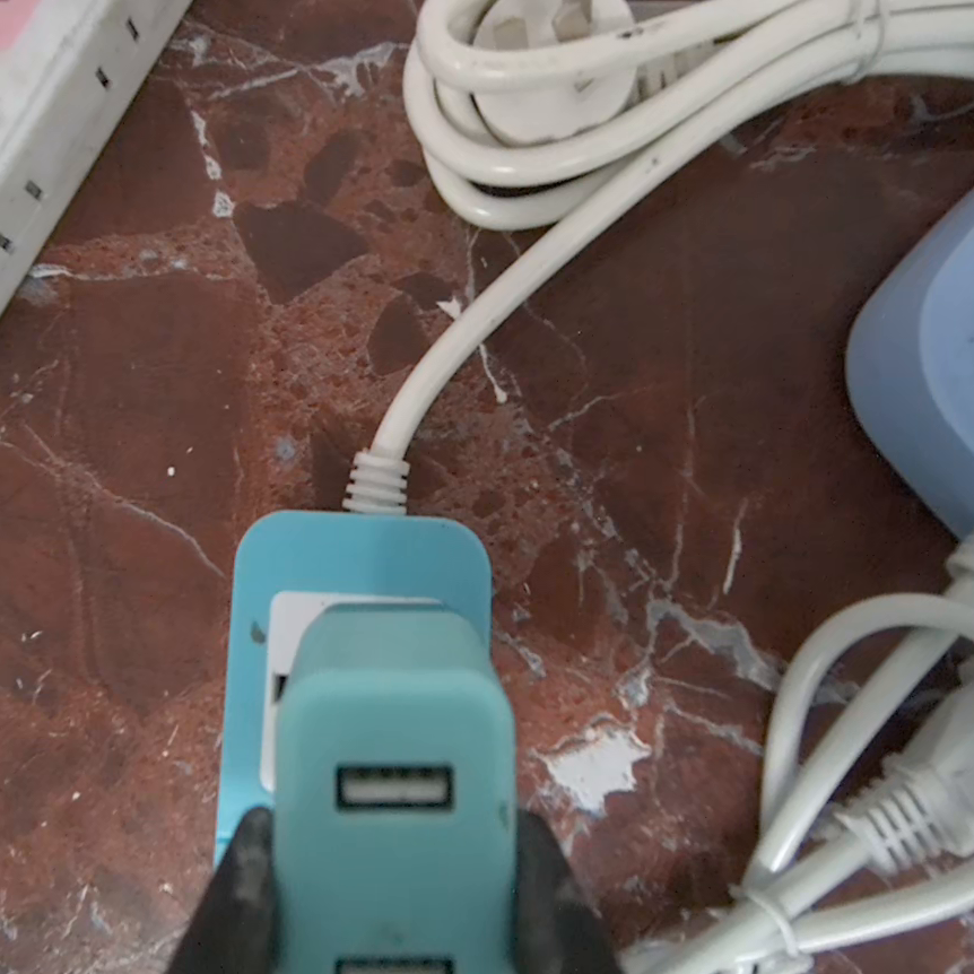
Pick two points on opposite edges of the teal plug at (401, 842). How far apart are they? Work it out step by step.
Actual size ≈ 2.5 cm
Edges: (273, 844), (515, 842)
Size in the image = √((515 − 273)² + (844 − 842)²) = 242 px
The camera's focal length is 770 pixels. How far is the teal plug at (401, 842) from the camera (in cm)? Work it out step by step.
Depth = focal length × actual size / size in the image = 770 × 2.5 / 242 = 8.0 cm
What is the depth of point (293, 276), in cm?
18.6
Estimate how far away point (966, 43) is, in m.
0.163
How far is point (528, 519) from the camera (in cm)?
17.5
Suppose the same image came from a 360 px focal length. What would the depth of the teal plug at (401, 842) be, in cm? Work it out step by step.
Depth = focal length × actual size / size in the image = 360 × 2.5 / 242 = 3.7 cm
